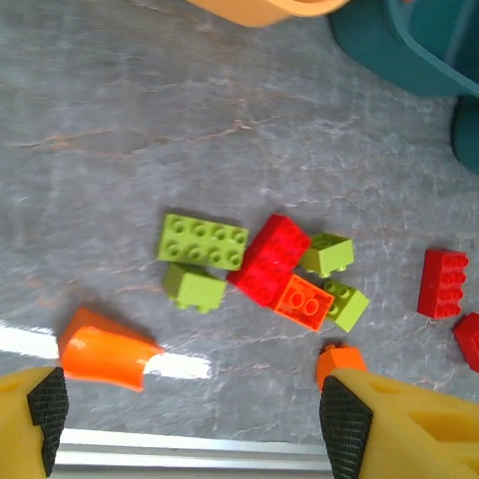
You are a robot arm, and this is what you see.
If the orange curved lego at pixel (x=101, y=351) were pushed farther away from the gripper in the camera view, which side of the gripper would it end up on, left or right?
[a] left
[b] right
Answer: a
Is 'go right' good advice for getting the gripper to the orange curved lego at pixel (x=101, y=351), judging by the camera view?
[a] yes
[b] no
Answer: b
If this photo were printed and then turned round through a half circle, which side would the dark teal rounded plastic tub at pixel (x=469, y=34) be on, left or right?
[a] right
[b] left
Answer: b
